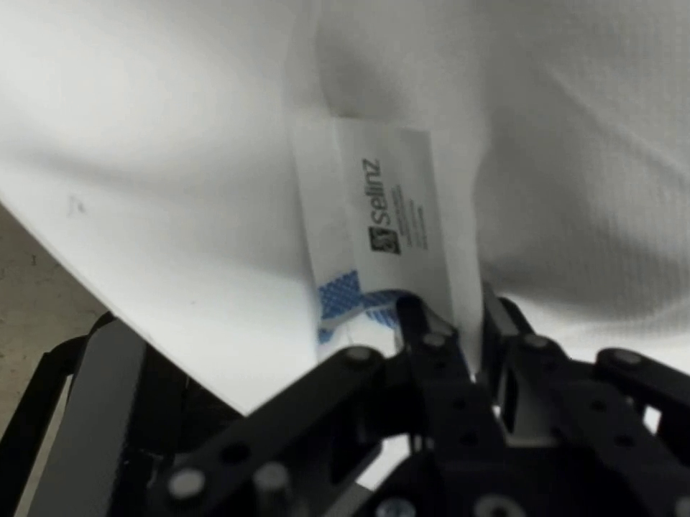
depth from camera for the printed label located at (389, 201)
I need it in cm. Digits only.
14.4

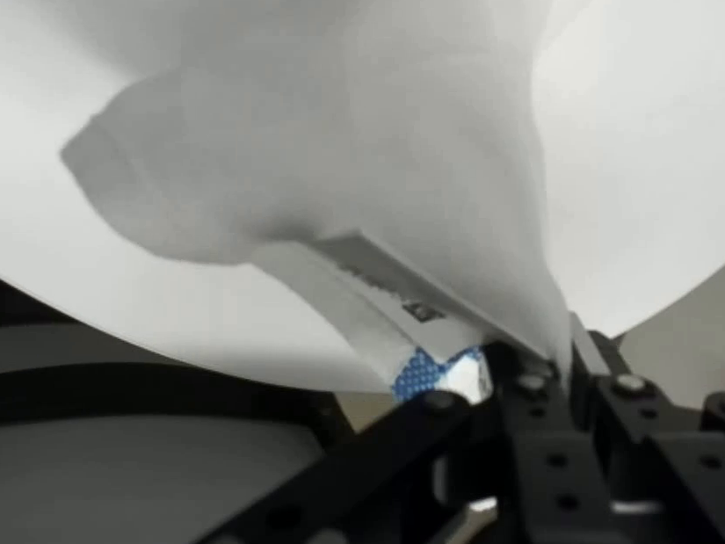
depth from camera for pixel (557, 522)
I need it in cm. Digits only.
8.2

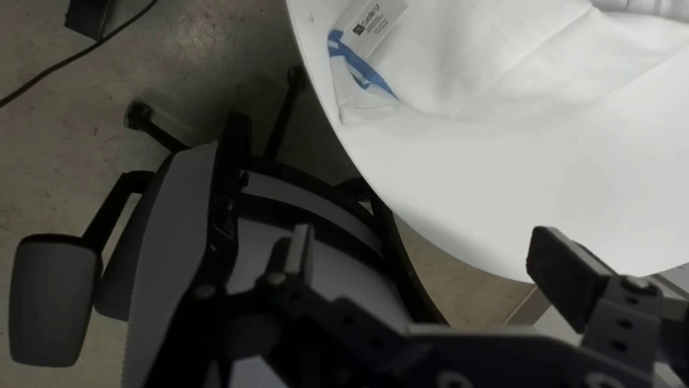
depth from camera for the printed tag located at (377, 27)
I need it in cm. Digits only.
31.2

